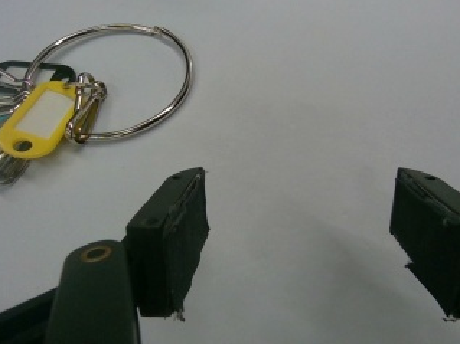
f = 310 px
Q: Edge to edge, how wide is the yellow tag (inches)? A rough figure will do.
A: 1
